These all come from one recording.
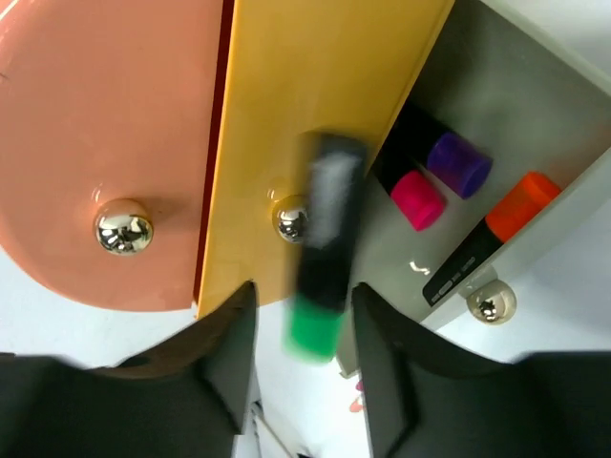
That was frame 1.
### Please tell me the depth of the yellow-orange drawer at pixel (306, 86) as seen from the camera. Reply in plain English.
The yellow-orange drawer at pixel (306, 86) has a depth from the camera of 13.1 centimeters.

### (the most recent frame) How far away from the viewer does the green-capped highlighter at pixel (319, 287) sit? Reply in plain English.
The green-capped highlighter at pixel (319, 287) sits 16.3 centimeters from the camera.

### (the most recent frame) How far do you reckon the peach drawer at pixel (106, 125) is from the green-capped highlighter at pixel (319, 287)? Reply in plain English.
Straight-line distance, the peach drawer at pixel (106, 125) to the green-capped highlighter at pixel (319, 287): 10.1 centimeters.

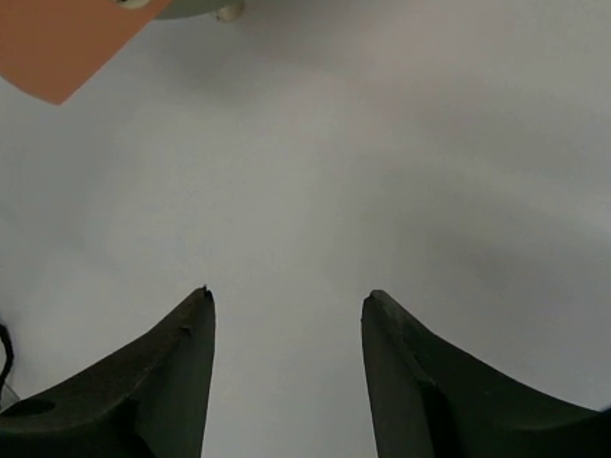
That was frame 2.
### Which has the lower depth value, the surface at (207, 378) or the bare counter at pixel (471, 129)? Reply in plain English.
Of the surface at (207, 378) and the bare counter at pixel (471, 129), nearest the camera position is the surface at (207, 378).

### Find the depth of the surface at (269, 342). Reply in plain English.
The estimated depth of the surface at (269, 342) from the camera is 43.9 centimeters.

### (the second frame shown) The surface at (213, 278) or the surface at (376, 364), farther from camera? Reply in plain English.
When the surface at (213, 278) and the surface at (376, 364) are compared by camera distance, the farther is the surface at (213, 278).

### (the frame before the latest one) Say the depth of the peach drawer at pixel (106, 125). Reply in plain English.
The distance from the camera to the peach drawer at pixel (106, 125) is 12.5 centimeters.

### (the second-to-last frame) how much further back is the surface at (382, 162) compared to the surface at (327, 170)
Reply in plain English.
Behind the surface at (327, 170), at a greater camera distance, sits the surface at (382, 162), by 12.2 centimeters.

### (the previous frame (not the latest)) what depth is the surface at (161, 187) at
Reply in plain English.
The estimated depth of the surface at (161, 187) from the camera is 15.1 centimeters.

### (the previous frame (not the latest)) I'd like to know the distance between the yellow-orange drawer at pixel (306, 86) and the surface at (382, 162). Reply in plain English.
The estimated distance from the surface at (382, 162) to the yellow-orange drawer at pixel (306, 86) is 14.5 centimeters.

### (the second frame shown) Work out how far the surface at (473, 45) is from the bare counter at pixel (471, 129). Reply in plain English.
The vector from the surface at (473, 45) to the bare counter at pixel (471, 129) has a length of 5.2 centimeters.

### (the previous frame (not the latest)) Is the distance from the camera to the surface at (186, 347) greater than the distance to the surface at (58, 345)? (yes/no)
No

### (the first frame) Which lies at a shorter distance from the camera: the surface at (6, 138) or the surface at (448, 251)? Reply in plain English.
For the surface at (6, 138) versus the surface at (448, 251), closer to the camera is the surface at (6, 138).

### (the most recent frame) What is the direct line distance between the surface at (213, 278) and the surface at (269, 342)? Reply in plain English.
Measured point to point, the surface at (213, 278) and the surface at (269, 342) are 7.5 centimeters apart.

